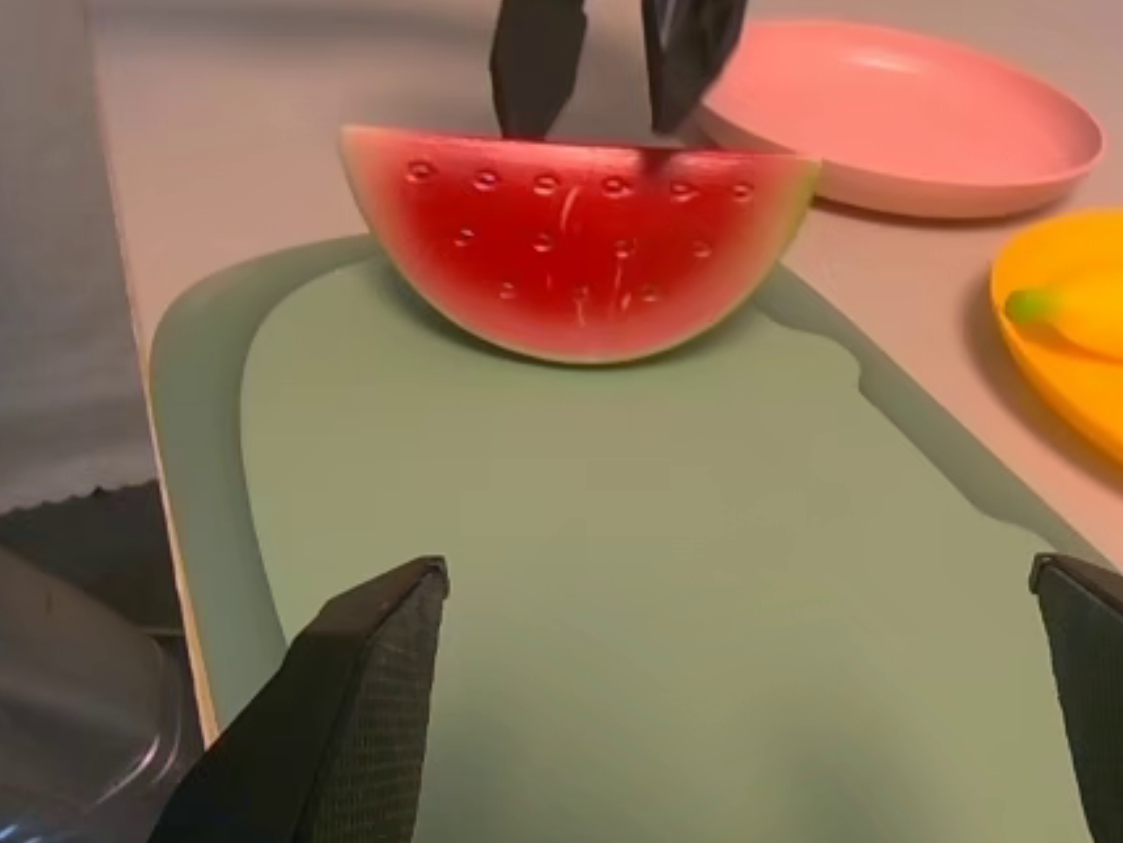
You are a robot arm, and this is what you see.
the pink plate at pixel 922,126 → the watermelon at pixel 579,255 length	10 inches.
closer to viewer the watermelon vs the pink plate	The watermelon.
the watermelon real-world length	5 inches.
